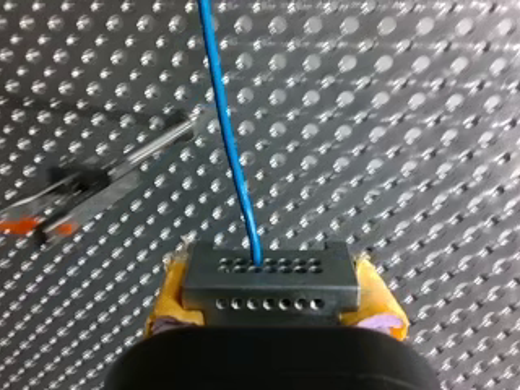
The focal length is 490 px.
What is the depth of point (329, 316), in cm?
11.5
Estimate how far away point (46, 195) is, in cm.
19.5
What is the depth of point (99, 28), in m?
0.300
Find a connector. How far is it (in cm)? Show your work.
Position in the image: (270, 283)
Edges: (182, 284), (356, 284)
Size in pixels = 356 - 182 = 174 px
Actual size ≈ 4.1 cm
Distance = focal length * actual size / size in pixels = 490 * 4.1 / 174 = 11.5 cm
